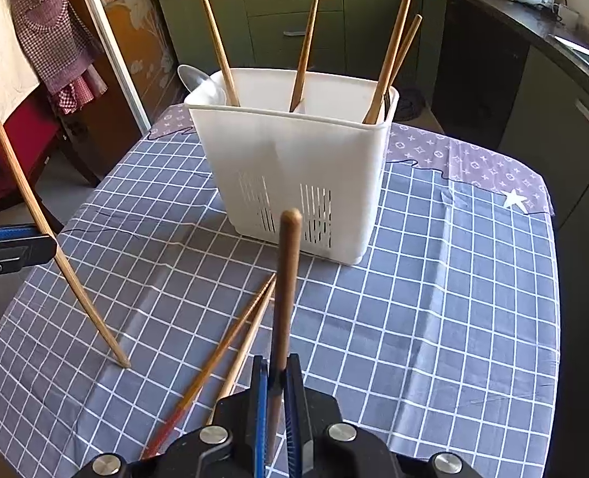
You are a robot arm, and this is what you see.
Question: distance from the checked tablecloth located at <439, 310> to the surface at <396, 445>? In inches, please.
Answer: 4.9 in or so.

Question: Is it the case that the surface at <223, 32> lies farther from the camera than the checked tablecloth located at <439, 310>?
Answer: Yes

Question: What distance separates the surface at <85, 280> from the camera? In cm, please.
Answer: 33.3 cm.

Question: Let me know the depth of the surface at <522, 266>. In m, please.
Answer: I'd estimate 0.305 m.

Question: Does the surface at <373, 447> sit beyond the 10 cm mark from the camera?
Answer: No

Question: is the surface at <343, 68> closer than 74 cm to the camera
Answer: No

